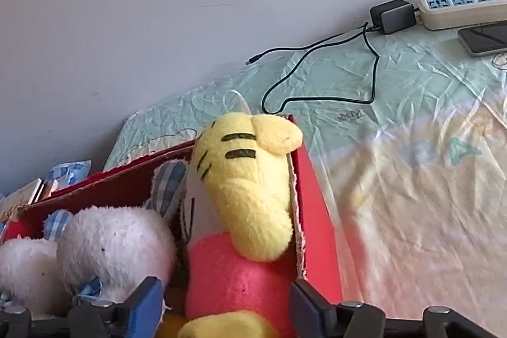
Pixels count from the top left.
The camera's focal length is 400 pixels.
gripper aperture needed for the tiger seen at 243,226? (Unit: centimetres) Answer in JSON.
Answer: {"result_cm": 5.2}
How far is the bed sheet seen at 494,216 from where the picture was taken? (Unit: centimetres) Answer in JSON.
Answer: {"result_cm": 29.0}
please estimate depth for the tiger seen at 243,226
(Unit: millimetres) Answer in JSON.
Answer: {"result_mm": 198}
